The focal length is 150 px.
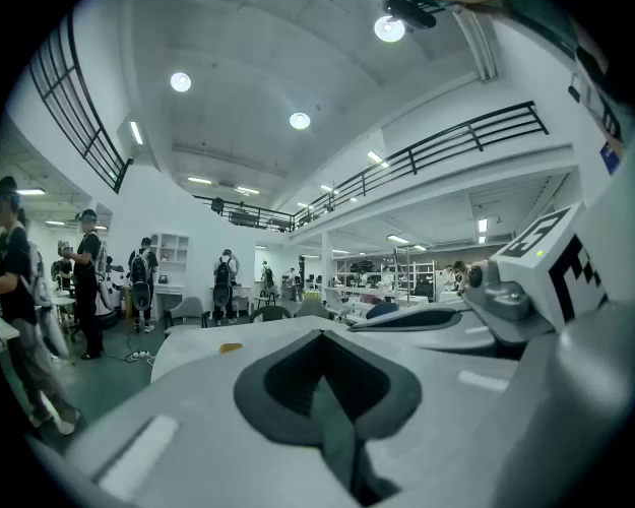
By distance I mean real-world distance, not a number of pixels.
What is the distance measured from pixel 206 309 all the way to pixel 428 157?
18.119 ft

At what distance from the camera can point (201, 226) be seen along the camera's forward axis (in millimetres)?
3095

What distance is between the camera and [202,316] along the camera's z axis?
143.2 cm

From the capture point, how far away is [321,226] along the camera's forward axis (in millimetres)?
4255

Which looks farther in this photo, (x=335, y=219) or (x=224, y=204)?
(x=224, y=204)

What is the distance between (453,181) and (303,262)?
5.446 meters

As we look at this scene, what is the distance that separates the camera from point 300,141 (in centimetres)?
445.1

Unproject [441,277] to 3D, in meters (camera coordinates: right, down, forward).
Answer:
(5.047, 0.968, 5.201)

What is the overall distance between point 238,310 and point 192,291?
1.140 m

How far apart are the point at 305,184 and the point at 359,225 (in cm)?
315.2

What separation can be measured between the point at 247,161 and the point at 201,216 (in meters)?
3.618

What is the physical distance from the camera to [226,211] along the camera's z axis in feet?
15.207

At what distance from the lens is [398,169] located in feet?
8.586

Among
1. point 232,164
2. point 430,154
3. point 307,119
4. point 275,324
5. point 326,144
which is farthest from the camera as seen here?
point 232,164

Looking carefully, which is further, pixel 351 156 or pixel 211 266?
pixel 351 156

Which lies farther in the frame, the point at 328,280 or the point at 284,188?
the point at 284,188

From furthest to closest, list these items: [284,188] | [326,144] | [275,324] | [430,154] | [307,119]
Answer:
1. [284,188]
2. [326,144]
3. [307,119]
4. [430,154]
5. [275,324]

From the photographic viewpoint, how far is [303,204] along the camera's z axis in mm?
8014

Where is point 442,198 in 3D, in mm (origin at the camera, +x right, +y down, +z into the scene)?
(2066, -927, 2043)

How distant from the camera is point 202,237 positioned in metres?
3.097

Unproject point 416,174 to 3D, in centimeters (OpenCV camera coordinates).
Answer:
(176.7, -144.5, 230.0)

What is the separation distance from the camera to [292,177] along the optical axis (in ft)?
19.700

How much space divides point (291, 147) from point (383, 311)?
5.651 m
